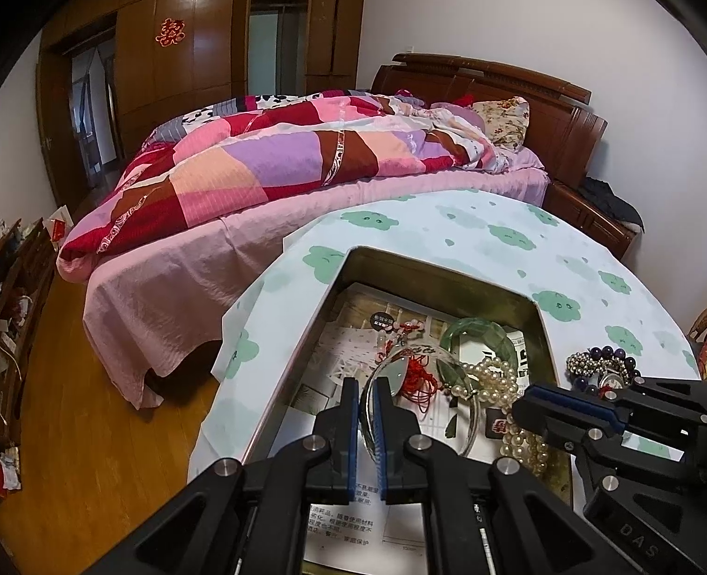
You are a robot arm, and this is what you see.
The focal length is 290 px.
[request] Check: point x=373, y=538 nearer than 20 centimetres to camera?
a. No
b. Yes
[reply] b
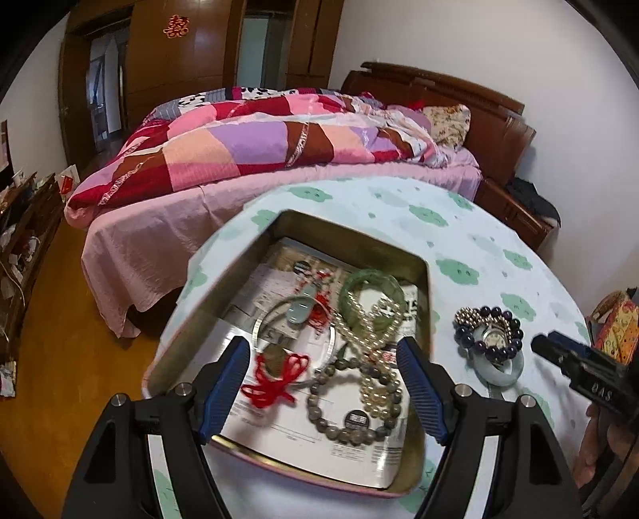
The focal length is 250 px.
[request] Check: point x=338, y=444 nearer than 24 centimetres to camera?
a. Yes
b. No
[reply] a
